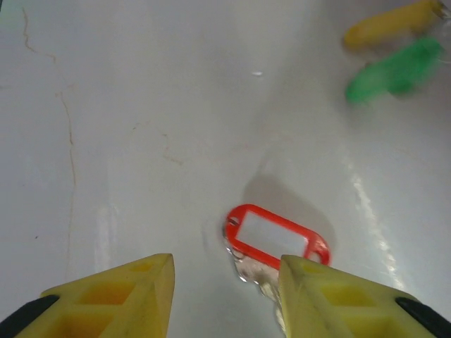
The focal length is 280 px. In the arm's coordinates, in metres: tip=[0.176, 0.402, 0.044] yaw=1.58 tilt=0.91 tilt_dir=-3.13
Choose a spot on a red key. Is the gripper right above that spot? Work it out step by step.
Red key: pixel (276, 236)
Spot straight below the gripper: (227, 274)
Gap right in the image ~ 0.021 m
Gap up in the image ~ 0.016 m
Image right, in the arm's axes = (cos(yaw), sin(yaw)) = (cos(1.58), sin(1.58)) = (-0.009, 1.000)
Image up, in the arm's axes = (-sin(yaw), cos(yaw)) = (-1.000, -0.009)
Move = gap right * image right + gap up * image up = 0.021 * (-0.009, 1.000) + 0.016 * (-1.000, -0.009) = (-0.016, 0.021) m
Goal = tip + move = (0.176, 0.402) + (-0.016, 0.021) = (0.160, 0.423) m
Distance to move = sqrt((-0.016)**2 + 0.021**2) = 0.026 m
Lined up (within 0.02 m)? 0.026 >= 0.02, so no
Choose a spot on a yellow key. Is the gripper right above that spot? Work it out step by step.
Yellow key: pixel (394, 24)
Spot straight below the gripper: (227, 274)
Gap right in the image ~ 0.100 m
Gap up in the image ~ 0.139 m
Image right, in the arm's axes = (cos(yaw), sin(yaw)) = (cos(1.58), sin(1.58)) = (-0.009, 1.000)
Image up, in the arm's axes = (-sin(yaw), cos(yaw)) = (-1.000, -0.009)
Move = gap right * image right + gap up * image up = 0.100 * (-0.009, 1.000) + 0.139 * (-1.000, -0.009) = (-0.140, 0.099) m
Goal = tip + move = (0.176, 0.402) + (-0.140, 0.099) = (0.036, 0.501) m
Distance to move = sqrt((-0.140)**2 + 0.099**2) = 0.171 m
Lined up (within 0.02 m)? 0.171 >= 0.02, so no
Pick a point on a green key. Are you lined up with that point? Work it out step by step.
Green key: pixel (394, 70)
Spot straight below the gripper: (227, 274)
Gap right in the image ~ 0.084 m
Gap up in the image ~ 0.094 m
Image right, in the arm's axes = (cos(yaw), sin(yaw)) = (cos(1.58), sin(1.58)) = (-0.009, 1.000)
Image up, in the arm's axes = (-sin(yaw), cos(yaw)) = (-1.000, -0.009)
Move = gap right * image right + gap up * image up = 0.084 * (-0.009, 1.000) + 0.094 * (-1.000, -0.009) = (-0.095, 0.083) m
Goal = tip + move = (0.176, 0.402) + (-0.095, 0.083) = (0.081, 0.485) m
Distance to move = sqrt((-0.095)**2 + 0.083**2) = 0.126 m
Lined up (within 0.02 m)? 0.126 >= 0.02, so no
